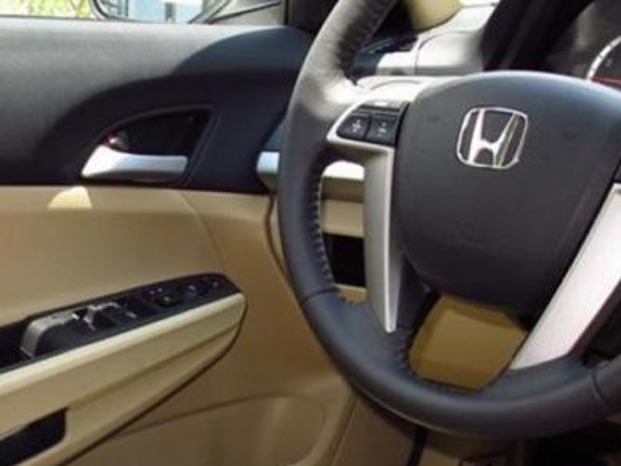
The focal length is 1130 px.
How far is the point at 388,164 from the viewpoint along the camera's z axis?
3.67ft

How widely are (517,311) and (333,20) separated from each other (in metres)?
0.35

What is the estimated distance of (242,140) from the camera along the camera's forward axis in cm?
154

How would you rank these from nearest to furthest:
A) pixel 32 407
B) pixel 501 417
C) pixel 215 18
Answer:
pixel 501 417, pixel 32 407, pixel 215 18

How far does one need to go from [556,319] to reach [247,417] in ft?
2.46

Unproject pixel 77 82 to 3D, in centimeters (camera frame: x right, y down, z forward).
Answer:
(-29, -19, 141)

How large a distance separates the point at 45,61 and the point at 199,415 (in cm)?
53

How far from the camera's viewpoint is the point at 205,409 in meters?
1.59

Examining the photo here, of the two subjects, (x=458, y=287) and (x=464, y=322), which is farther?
(x=464, y=322)

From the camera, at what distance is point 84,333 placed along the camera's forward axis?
1.39 meters

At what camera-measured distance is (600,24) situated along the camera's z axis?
140 cm

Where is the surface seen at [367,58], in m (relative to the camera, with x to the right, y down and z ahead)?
(0.08, -0.23, 1.56)

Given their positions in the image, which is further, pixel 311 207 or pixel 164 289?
pixel 164 289

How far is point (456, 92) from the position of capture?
109 cm

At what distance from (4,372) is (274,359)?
446 mm

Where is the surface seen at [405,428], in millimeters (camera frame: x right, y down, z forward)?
(150, 308, 1777)

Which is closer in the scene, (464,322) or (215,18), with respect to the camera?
(464,322)

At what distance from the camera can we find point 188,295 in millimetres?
1519

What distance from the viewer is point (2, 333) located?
1.35 m

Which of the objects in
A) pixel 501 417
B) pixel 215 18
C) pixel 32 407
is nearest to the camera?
pixel 501 417

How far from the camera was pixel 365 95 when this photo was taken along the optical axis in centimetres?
116

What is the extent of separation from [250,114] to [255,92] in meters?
0.03

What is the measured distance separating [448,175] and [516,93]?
94 millimetres
